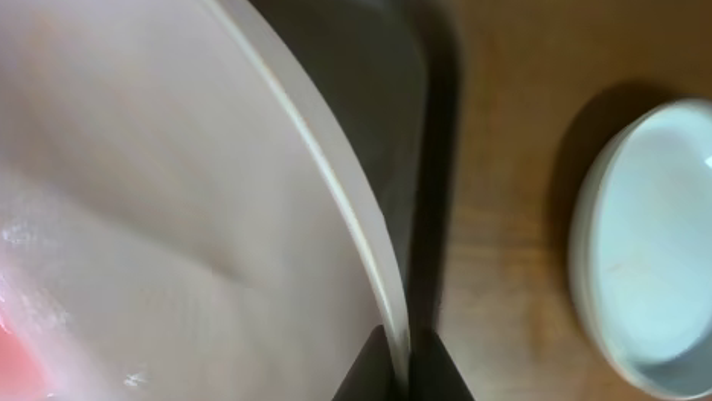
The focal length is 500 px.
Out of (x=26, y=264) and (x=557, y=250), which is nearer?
(x=26, y=264)

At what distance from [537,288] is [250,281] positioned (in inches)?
8.34

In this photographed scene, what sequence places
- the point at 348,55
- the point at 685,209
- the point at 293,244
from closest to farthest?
the point at 293,244
the point at 348,55
the point at 685,209

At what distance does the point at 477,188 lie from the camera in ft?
0.860

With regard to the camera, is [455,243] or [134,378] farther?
[455,243]

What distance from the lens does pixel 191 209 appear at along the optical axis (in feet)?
0.361

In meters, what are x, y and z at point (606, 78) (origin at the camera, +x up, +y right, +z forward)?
(0.077, 0.159, 0.296)

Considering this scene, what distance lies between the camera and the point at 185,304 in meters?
0.124

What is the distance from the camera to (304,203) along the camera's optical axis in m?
0.098

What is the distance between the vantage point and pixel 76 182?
4.67 inches

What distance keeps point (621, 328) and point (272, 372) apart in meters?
0.263

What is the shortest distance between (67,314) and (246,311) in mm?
55

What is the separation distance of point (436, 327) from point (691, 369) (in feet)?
0.646

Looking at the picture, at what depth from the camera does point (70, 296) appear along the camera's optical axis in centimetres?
13.6

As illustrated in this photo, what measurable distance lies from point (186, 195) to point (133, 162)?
0.53 inches

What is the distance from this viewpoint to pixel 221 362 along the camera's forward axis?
0.127 meters

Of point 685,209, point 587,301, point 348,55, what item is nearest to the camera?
point 348,55

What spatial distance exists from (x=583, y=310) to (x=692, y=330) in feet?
0.372

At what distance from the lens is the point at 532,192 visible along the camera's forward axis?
0.276 m

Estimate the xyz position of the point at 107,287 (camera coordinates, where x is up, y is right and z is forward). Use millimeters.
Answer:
(-21, -61, 130)

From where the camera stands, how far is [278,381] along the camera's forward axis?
12.3cm

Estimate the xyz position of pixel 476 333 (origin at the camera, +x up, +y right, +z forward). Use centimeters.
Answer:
(-7.1, 6.5, 26.4)

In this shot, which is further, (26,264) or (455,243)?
(455,243)
